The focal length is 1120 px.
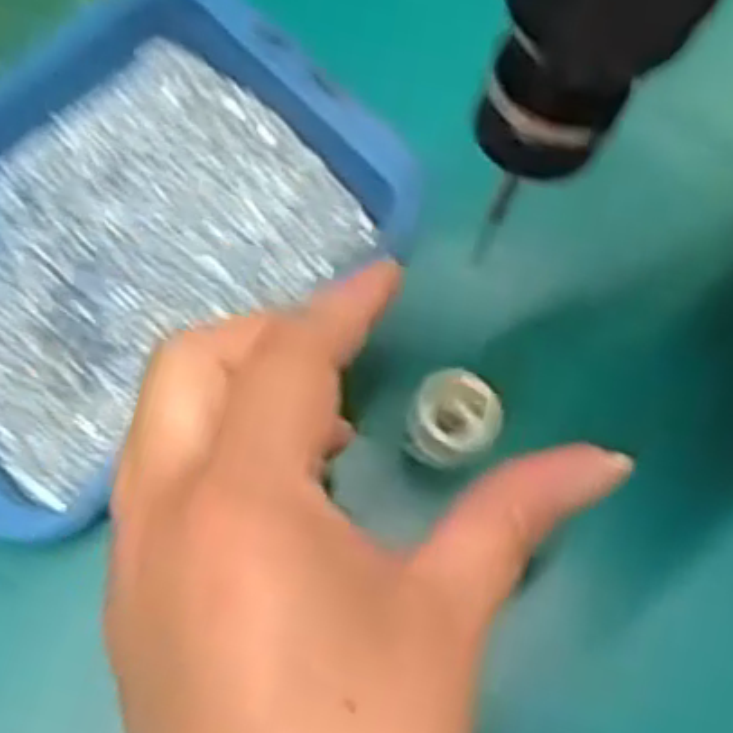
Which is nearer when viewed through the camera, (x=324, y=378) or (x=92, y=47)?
(x=324, y=378)

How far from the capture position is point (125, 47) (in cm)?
34.3

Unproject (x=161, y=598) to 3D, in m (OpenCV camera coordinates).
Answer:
(-0.039, 0.045, 0.213)

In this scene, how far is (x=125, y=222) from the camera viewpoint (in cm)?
33.0

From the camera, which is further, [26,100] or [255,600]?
[26,100]

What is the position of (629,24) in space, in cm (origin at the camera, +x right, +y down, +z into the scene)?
(4.2, -5.5, 18.5)

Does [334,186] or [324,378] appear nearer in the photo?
[324,378]

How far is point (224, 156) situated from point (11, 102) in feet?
0.22

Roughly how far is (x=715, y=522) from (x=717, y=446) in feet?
0.07

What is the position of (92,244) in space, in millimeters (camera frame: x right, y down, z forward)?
(-81, -36, 327)

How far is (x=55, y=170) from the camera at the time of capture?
0.33 m

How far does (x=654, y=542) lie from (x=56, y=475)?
168mm

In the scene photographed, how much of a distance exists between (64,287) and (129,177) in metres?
0.04

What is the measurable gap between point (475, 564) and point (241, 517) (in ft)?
0.18

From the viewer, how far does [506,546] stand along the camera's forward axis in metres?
0.24

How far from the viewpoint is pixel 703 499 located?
0.33 metres

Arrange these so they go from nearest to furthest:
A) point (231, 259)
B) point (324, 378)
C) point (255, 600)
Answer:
point (255, 600)
point (324, 378)
point (231, 259)

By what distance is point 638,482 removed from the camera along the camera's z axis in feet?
1.09

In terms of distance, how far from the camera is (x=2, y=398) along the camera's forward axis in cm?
30.9

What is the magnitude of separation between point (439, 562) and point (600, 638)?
107 mm

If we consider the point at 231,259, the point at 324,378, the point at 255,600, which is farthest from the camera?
the point at 231,259

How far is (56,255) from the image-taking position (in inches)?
12.81

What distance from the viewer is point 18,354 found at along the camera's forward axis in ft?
1.03
